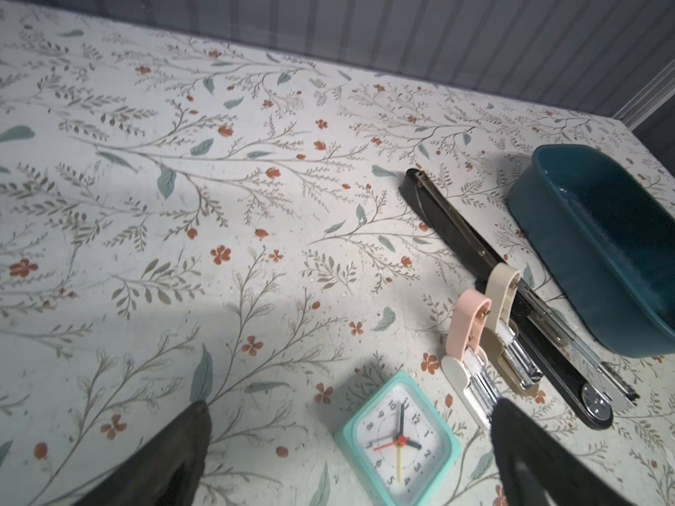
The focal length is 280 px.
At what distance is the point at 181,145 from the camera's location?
299mm

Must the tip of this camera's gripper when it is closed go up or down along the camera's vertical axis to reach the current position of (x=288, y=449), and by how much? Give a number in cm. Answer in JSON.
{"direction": "down", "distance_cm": 7.0}

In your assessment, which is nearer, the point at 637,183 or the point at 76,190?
the point at 76,190

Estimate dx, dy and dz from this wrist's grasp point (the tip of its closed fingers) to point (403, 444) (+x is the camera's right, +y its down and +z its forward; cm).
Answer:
(3.9, 6.4, 8.6)

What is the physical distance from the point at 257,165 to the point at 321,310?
0.17 m

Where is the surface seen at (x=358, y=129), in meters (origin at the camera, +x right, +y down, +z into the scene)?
(0.030, -0.155, 0.381)

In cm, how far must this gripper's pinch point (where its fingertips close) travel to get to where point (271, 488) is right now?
12.7

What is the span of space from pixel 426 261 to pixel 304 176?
157 mm

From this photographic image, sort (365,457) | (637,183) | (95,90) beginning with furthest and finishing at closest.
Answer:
(637,183) → (95,90) → (365,457)

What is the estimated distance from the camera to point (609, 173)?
364 mm

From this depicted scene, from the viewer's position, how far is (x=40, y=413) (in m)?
0.17

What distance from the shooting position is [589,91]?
0.60 meters

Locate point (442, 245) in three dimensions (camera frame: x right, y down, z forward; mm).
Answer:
(116, -8, 309)

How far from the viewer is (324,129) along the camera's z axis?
364 mm

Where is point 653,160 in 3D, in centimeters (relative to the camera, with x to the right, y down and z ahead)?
(64.7, -17.8, 55.1)

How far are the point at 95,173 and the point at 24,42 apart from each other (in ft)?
0.66

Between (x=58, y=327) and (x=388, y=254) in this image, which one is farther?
(x=388, y=254)

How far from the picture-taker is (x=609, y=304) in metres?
0.26

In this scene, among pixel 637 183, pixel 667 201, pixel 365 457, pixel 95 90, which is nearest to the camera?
pixel 365 457

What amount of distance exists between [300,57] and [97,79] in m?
0.26

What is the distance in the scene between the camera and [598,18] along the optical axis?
1.586ft

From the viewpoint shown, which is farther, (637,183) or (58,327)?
(637,183)

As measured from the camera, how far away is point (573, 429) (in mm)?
235

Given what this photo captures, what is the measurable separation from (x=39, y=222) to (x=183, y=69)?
0.767 feet

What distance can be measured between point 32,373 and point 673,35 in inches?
40.03

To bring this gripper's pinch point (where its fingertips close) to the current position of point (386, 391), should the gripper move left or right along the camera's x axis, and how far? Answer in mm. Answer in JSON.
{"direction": "right", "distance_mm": 30}

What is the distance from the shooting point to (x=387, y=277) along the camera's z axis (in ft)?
0.90
